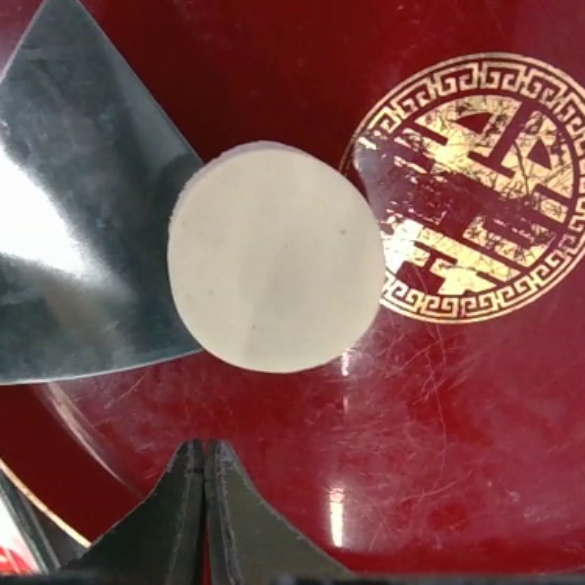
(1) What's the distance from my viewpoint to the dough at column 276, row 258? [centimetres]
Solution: around 15.1 centimetres
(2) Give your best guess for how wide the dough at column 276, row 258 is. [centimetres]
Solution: around 4.8 centimetres
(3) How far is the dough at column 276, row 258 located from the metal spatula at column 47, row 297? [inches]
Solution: around 2.4 inches
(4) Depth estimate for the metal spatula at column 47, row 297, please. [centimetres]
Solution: around 17.3 centimetres
